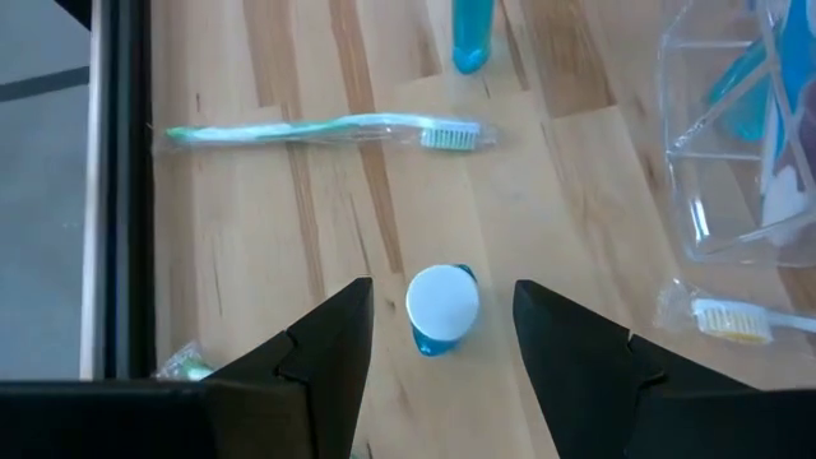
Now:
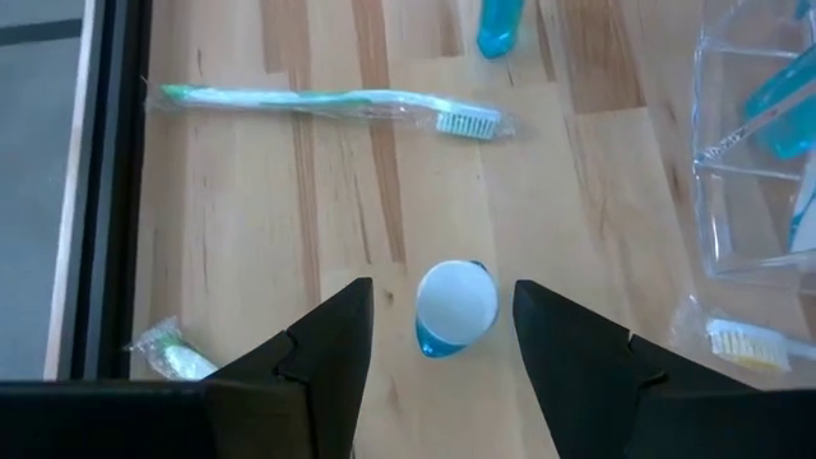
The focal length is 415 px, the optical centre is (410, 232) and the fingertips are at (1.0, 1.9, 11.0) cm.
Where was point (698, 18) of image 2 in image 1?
[657, 17]
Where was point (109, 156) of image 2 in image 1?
[123, 198]
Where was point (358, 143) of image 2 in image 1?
[351, 164]
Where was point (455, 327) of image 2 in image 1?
[445, 324]
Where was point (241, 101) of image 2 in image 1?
[239, 137]
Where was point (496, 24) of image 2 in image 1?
[468, 42]
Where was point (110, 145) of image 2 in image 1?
[123, 188]
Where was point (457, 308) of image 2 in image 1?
[443, 307]
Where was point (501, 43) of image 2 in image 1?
[475, 59]
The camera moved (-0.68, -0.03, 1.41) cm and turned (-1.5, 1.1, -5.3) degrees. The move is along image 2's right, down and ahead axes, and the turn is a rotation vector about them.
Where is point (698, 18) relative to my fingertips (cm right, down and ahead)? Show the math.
Match in image 1: (657, 17)
Lens distortion: small
With the camera's turn undone = (657, 17) rotated by (1.5, -1.1, 5.3) degrees = (669, 29)
Parallax in x = 669 - 698 = -29 px
Pixels from centre = 669 - 410 = 259 px
Depth = (focal length × move right - pixels from centre × move ahead) / parallax = (415 × (-0.68) - 259 × 1.41) / (-29) = (-282.2 - 365.19) / (-29) = -647.39 / (-29) = 22.3 cm
Right of the camera ≈ 15.7 cm
Down from the camera ≈ -11.7 cm
Offset = (right, down, depth) - fingertips = (15.7, -11.7, 22.3) - (1.0, 1.9, 11.0) = (14.7, -13.6, 11.3) cm
Between the fingers? no
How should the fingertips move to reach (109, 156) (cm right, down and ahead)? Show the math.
Match in image 1: (123, 198)
Lens distortion: small
With the camera's turn undone = (123, 198) rotated by (1.5, -1.1, 5.3) degrees = (115, 159)
Parallax in x = 115 - 109 = 6 px, too small to triangulate
Depth by eye ≈ 20.8 cm
Right of the camera ≈ -15.4 cm
Down from the camera ≈ -3.9 cm
Offset = (right, down, depth) - fingertips = (-15.4, -3.9, 20.8) - (1.0, 1.9, 11.0) = (-16.4, -5.8, 9.8) cm
Between the fingers? no
